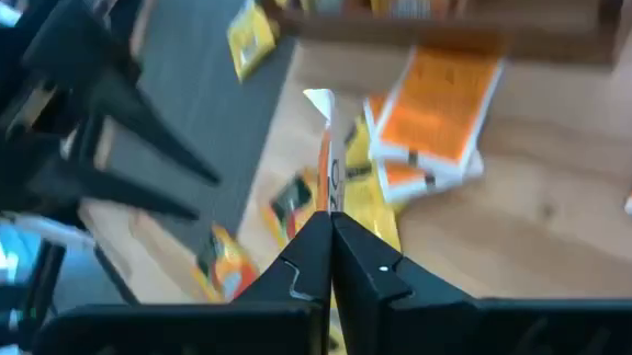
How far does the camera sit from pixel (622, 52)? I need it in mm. 195 millimetres
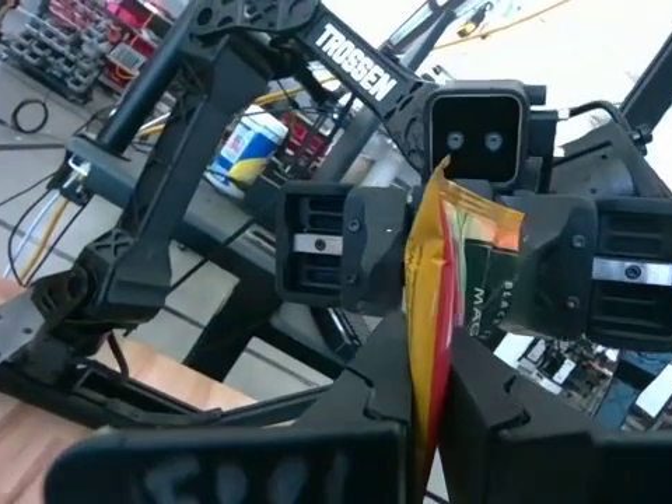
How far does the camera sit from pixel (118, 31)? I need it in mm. 4447 millimetres
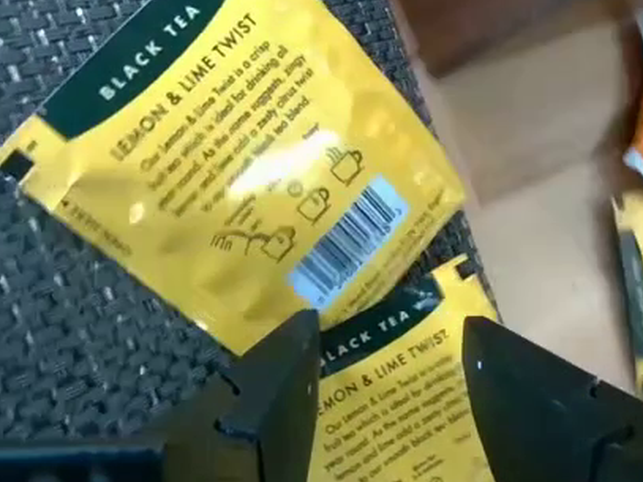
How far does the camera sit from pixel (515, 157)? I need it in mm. 147 millimetres
